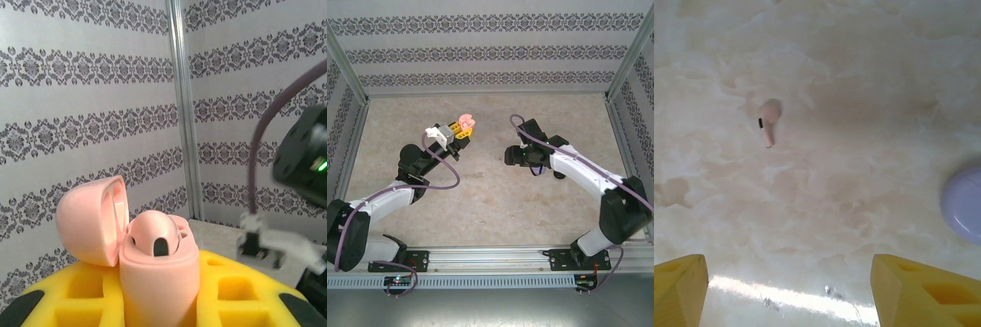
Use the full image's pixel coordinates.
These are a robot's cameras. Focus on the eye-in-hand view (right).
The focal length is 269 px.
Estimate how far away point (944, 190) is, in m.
0.179
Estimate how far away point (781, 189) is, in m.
0.213
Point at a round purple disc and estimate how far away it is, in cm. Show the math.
Position in the image: (978, 206)
Endpoints: (973, 167), (973, 242)
Apparent span = 242 - 167 = 75 px
Actual span ~ 4.7 cm
Depth = focal length * actual span / apparent span = 269 * 4.7 / 75 = 16.9 cm
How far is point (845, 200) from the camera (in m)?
0.201
